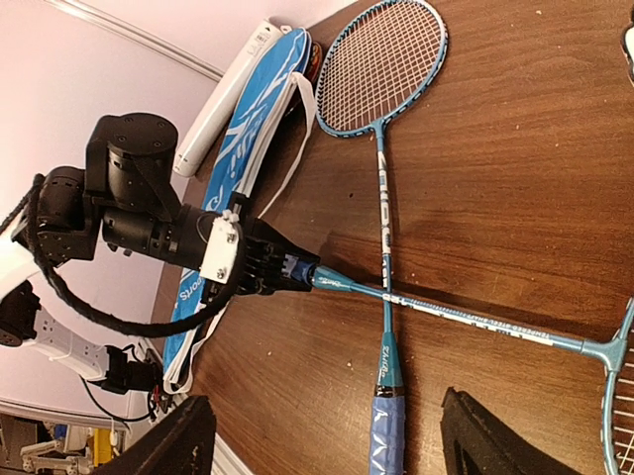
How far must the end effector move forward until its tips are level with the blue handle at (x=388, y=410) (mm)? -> Something like 89 mm.
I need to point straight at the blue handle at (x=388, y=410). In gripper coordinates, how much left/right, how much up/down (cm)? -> Move 4.7 cm right and 12.0 cm down.
